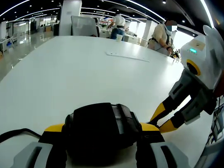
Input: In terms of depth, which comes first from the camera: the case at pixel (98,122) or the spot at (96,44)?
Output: The case at pixel (98,122).
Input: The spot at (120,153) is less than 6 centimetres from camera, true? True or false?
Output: False.
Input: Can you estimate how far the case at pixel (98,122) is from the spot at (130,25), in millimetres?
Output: 6768 millimetres.
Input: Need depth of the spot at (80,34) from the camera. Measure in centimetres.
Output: 92.2 centimetres.
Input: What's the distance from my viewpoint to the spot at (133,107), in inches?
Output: 8.1 inches.
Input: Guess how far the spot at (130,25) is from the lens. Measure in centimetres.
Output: 518.0 centimetres.
